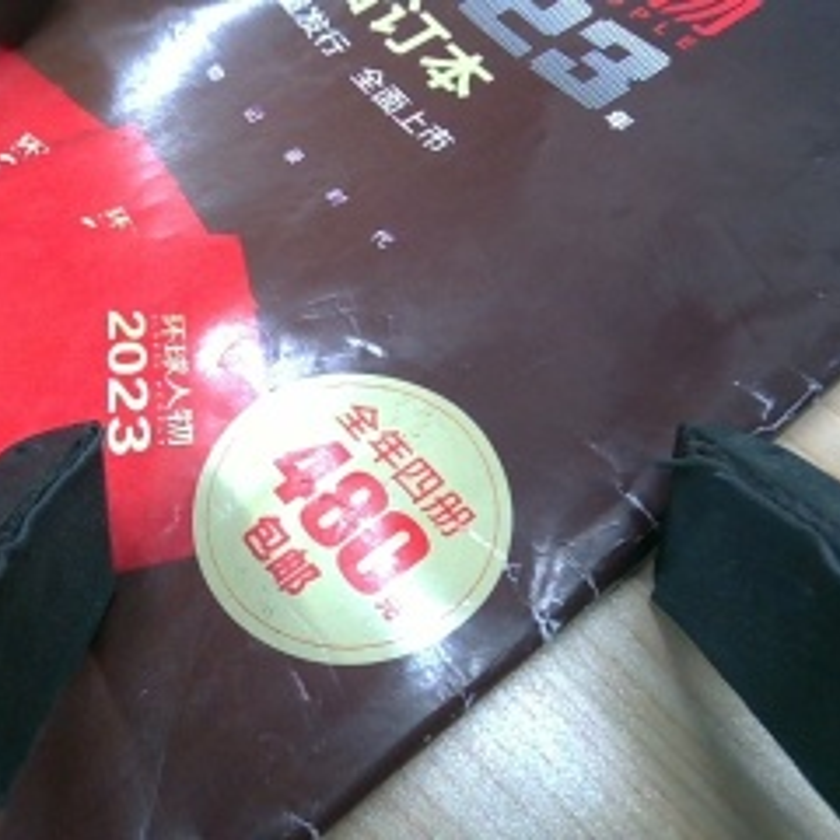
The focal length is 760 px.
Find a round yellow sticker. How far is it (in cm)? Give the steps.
Location: (351, 505)
Edge pixels: (194, 519), (509, 519)
Size in pixels = 509 - 194 = 315 px
True size ≈ 4.3 cm
Distance = focal length * true size / size in pixels = 760 * 4.3 / 315 = 10.4 cm
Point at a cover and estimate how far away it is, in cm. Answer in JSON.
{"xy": [582, 218], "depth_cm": 13.0}
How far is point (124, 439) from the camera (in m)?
0.098
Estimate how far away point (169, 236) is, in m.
0.128
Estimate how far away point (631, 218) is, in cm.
12.9
